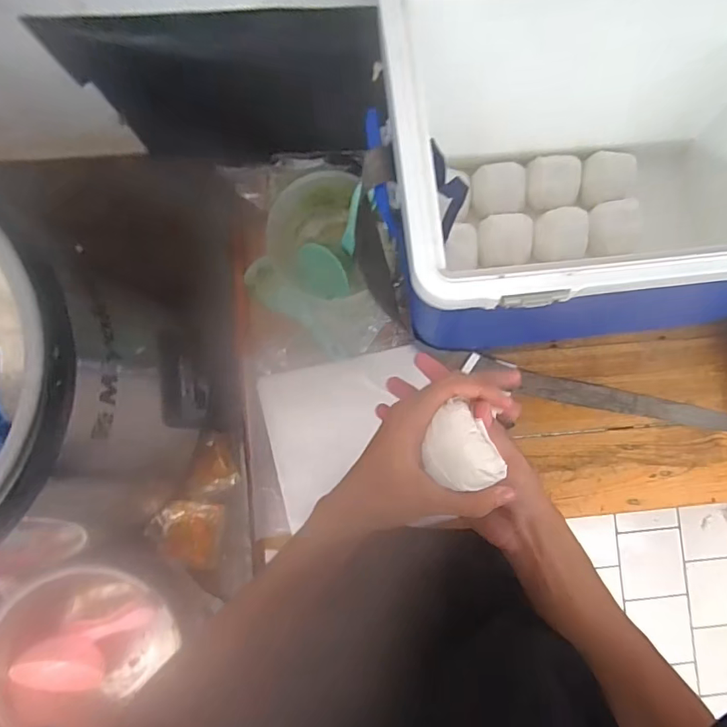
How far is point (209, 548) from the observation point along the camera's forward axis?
670 mm

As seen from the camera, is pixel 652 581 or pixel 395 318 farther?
pixel 652 581

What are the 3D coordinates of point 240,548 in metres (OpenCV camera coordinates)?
(-0.160, 0.253, 0.681)

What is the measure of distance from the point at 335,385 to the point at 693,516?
1.19 metres

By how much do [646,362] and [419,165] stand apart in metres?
0.52

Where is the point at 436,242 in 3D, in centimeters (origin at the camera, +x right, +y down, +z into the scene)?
(6.7, -10.4, 43.7)

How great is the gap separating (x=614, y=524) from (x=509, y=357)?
0.89 meters

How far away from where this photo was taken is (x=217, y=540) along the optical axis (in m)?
0.67

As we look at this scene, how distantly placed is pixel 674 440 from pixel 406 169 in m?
0.59

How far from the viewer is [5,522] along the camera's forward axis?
0.41 m

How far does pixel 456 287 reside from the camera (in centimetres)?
42.3

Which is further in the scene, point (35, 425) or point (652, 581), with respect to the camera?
point (652, 581)

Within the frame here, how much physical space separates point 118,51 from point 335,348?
0.41 m

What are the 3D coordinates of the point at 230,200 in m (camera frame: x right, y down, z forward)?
(-0.175, -0.223, 0.746)

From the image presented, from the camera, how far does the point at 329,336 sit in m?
0.74

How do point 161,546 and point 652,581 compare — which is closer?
point 161,546

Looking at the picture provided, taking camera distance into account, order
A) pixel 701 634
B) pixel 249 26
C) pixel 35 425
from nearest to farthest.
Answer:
1. pixel 35 425
2. pixel 249 26
3. pixel 701 634

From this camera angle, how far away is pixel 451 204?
0.60 m

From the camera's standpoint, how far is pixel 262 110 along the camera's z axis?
28.60 inches

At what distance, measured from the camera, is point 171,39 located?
0.64 metres

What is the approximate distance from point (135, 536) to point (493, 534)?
1.656 feet

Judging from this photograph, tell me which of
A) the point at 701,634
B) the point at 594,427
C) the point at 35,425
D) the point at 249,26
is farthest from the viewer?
the point at 701,634

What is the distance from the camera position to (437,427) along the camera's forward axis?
0.33 m
